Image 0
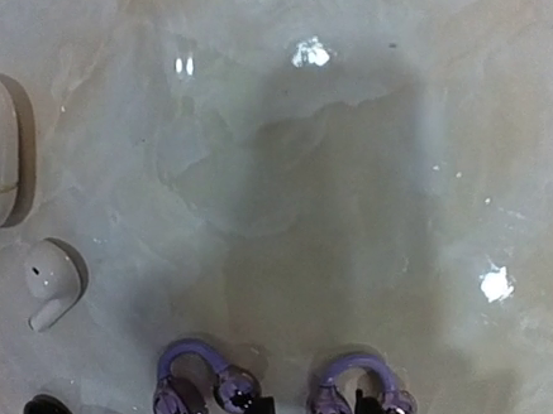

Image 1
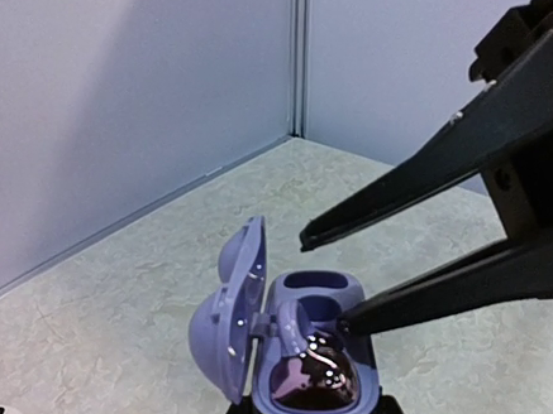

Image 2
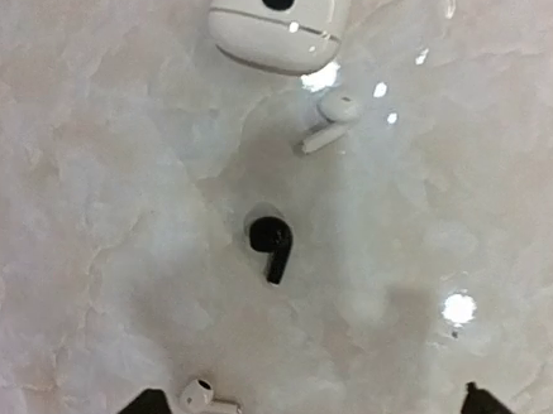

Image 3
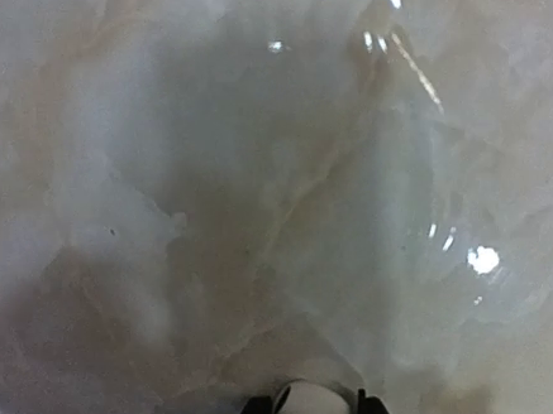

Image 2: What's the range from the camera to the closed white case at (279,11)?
14.6 centimeters
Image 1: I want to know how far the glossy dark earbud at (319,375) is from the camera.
8.0 centimeters
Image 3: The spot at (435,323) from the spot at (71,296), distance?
8.3 centimeters
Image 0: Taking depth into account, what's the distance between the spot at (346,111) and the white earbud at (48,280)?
8.5 centimeters
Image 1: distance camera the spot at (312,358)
8.4 centimeters
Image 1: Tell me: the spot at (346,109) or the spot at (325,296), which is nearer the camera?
the spot at (325,296)
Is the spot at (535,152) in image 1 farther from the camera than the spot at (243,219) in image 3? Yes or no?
yes
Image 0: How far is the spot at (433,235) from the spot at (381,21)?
5.2 centimeters
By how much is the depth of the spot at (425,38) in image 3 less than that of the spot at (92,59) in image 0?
2.2 centimeters
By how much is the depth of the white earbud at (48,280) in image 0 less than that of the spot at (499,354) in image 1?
34.1 centimeters
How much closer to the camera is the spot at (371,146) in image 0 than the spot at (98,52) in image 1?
48.3 centimeters
